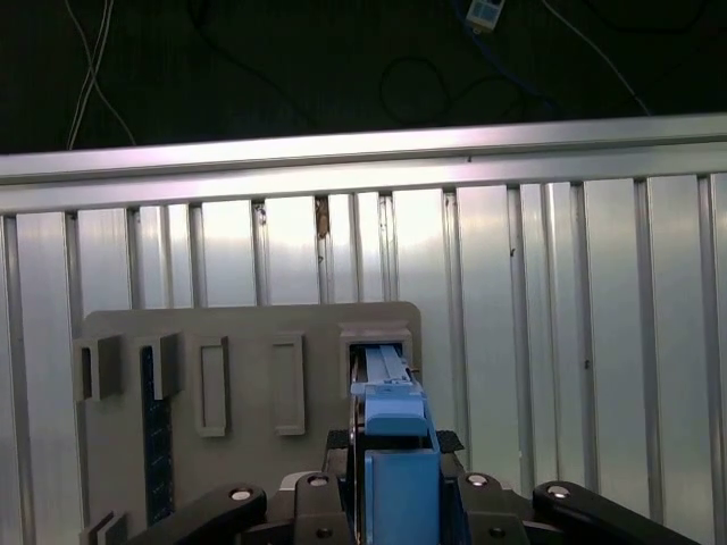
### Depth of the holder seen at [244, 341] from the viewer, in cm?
27.5 cm

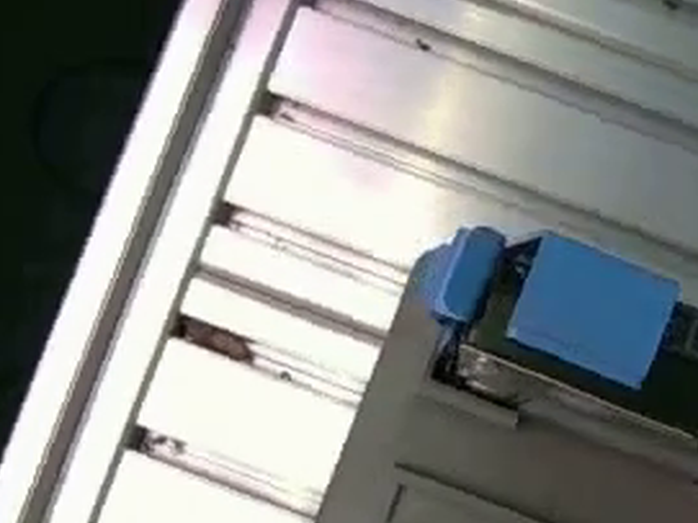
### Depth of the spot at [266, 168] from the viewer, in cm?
35.4 cm

